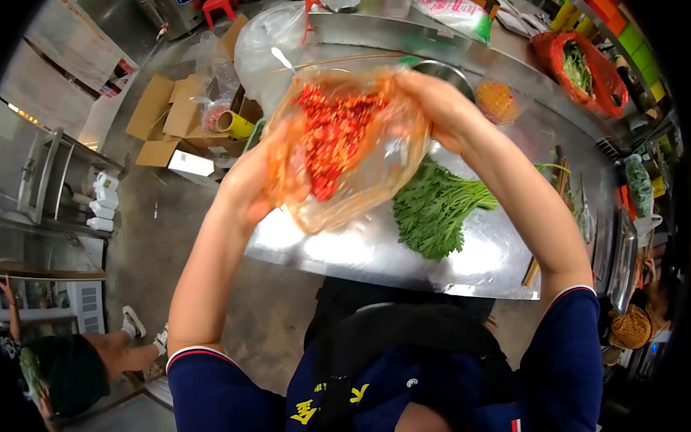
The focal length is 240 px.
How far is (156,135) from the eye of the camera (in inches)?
38.16

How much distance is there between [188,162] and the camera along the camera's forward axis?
942mm

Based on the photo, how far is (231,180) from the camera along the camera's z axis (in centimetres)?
20.5

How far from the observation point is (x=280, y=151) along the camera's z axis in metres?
0.220

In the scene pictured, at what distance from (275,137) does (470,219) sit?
40.8 cm

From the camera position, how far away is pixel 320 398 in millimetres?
168

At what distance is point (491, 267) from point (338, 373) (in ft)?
1.371

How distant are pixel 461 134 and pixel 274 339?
121.0cm

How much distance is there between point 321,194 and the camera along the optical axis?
0.262 m

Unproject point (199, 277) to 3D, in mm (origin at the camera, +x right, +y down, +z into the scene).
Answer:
(-153, 66, 206)

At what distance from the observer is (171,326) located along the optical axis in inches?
7.94

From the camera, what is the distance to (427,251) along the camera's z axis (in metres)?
0.398

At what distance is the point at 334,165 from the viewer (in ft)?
0.817

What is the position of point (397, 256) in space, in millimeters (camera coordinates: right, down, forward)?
(98, 75, 428)

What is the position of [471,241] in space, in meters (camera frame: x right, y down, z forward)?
(0.321, 0.065, 0.530)
